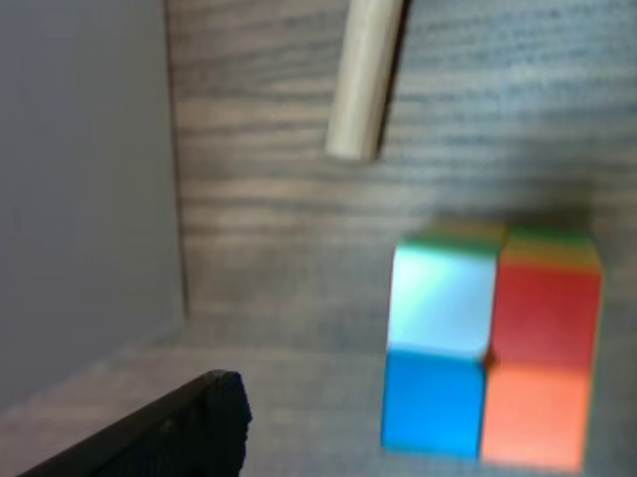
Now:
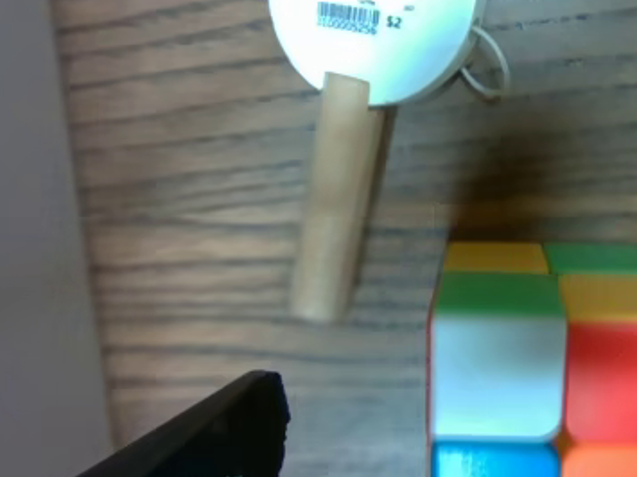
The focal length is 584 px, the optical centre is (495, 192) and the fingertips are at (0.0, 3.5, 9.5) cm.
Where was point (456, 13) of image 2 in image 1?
out of view
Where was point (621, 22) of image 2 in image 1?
out of view
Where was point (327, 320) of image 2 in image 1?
[356, 157]
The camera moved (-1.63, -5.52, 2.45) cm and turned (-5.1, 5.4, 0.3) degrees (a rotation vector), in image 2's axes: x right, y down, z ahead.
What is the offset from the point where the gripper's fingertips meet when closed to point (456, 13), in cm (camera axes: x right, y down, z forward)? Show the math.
Match in image 1: out of view, so can't triangulate
Depth by eye ~ 12.2 cm
Right of the camera = (x - centre x) * depth / focal length = (456 - 495) * 12.2 / 584 = -0.8 cm
Down from the camera = (y - centre y) * depth / focal length = (13 - 192) * 12.2 / 584 = -3.7 cm
Offset = (right, down, depth) - fingertips = (-0.8, -3.7, 12.2) - (0.0, 3.5, 9.5) = (-0.8, -7.2, 2.7) cm
Between the fingers? no
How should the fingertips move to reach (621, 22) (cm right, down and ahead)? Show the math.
Match in image 1: out of view, so can't triangulate
Depth by eye ~ 14.2 cm
Right of the camera = (x - centre x) * depth / focal length = (621 - 495) * 14.2 / 584 = 3.1 cm
Down from the camera = (y - centre y) * depth / focal length = (22 - 192) * 14.2 / 584 = -4.1 cm
Offset = (right, down, depth) - fingertips = (3.1, -4.1, 14.2) - (0.0, 3.5, 9.5) = (3.1, -7.6, 4.7) cm
Between the fingers? no
